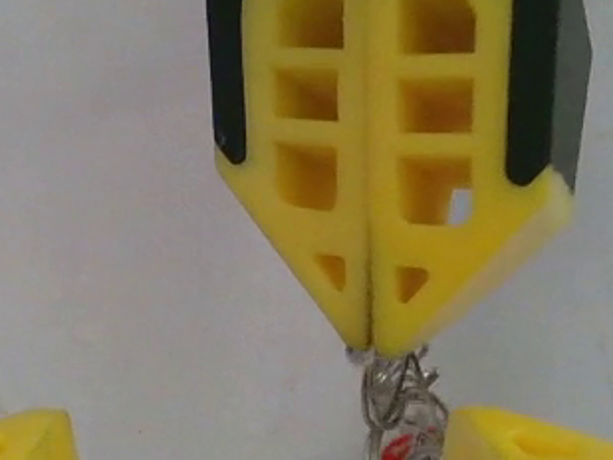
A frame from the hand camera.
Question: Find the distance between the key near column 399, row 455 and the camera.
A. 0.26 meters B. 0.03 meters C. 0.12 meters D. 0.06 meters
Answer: A.

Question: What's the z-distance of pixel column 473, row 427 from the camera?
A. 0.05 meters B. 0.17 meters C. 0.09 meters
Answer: C.

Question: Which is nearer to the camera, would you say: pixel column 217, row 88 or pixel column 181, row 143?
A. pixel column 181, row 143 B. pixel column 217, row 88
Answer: B.

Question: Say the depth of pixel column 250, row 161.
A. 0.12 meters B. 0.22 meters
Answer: A.

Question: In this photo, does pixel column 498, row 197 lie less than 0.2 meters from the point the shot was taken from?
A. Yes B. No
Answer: A.

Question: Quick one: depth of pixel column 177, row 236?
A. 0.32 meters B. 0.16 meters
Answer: A.

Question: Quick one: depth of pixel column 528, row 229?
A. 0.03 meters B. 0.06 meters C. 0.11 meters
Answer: C.

